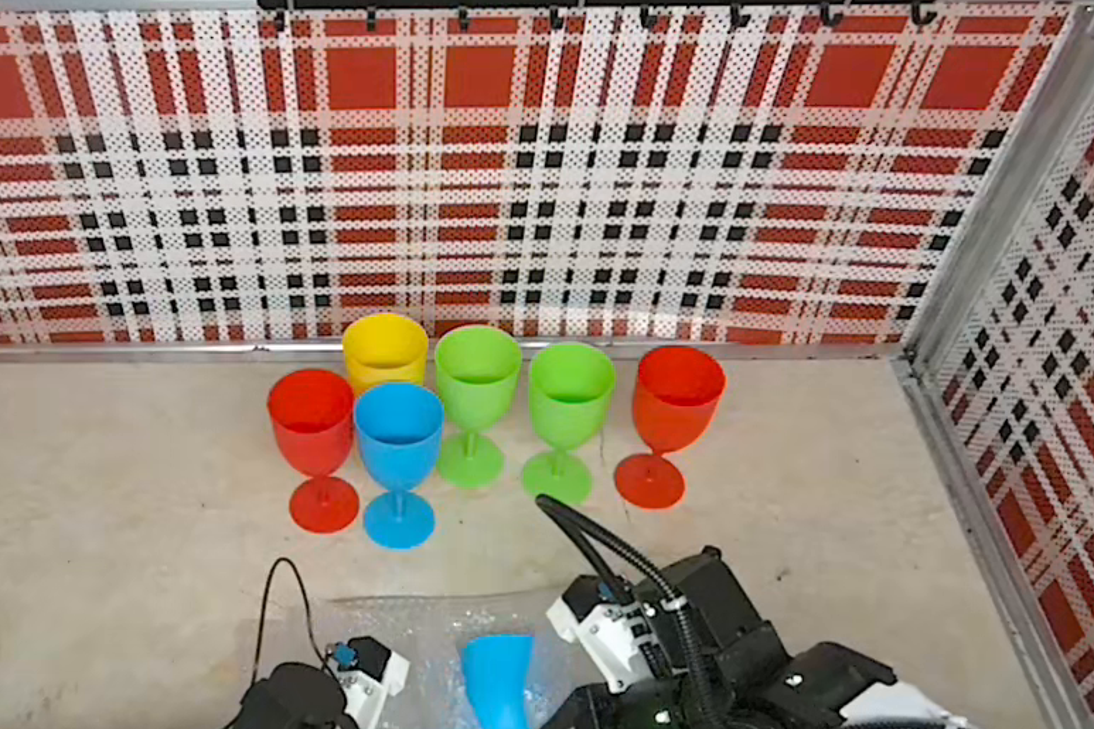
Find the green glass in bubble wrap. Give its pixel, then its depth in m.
(480, 360), 1.025 m
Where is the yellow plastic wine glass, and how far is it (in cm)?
(396, 346), 106.0 cm
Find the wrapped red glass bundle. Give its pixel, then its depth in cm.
(312, 412), 96.3 cm
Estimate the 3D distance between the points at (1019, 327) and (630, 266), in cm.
41.4
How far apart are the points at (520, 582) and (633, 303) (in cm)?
40.8
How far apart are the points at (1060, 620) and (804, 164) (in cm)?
53.2
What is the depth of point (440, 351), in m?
1.01
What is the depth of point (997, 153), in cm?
107.2
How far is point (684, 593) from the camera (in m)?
0.66
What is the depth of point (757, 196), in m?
1.13
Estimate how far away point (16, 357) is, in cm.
127.7
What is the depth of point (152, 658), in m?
0.99
